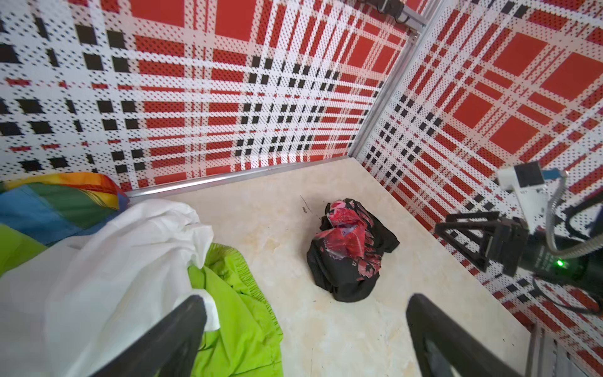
[request] How far past the fingertips, in the pointing direction, is the black fabric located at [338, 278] (mm)?
[reply] ~228 millimeters
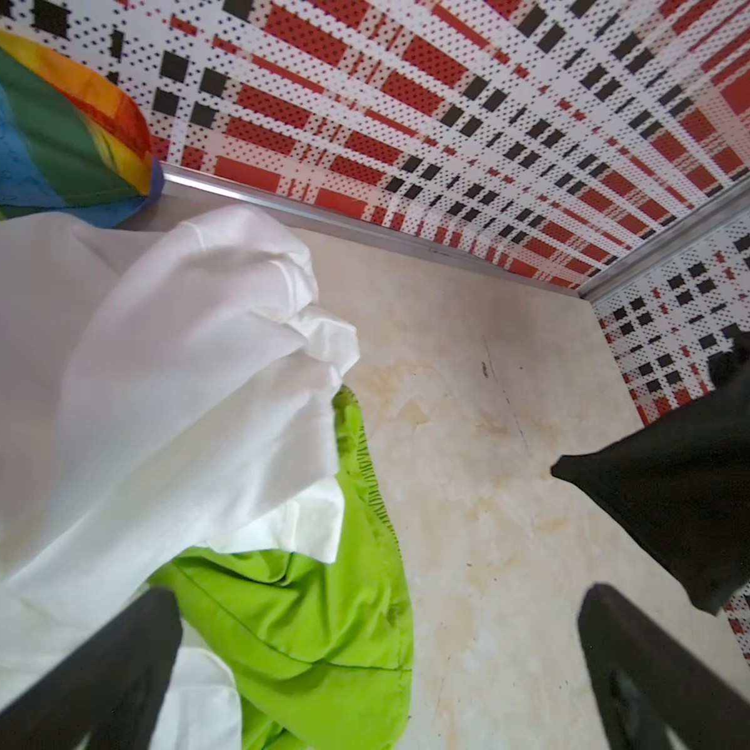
[request] How far past the fingertips, in the pointing direction, is the cloth located at [305, 626] (mm)?
[reply] ~92 millimeters
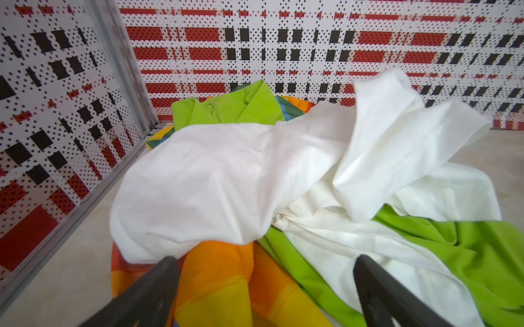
[request] How far past the fingertips, in the pointing direction, is the lime green cloth located at [250, 105] (mm)?
[reply] ~260 millimeters
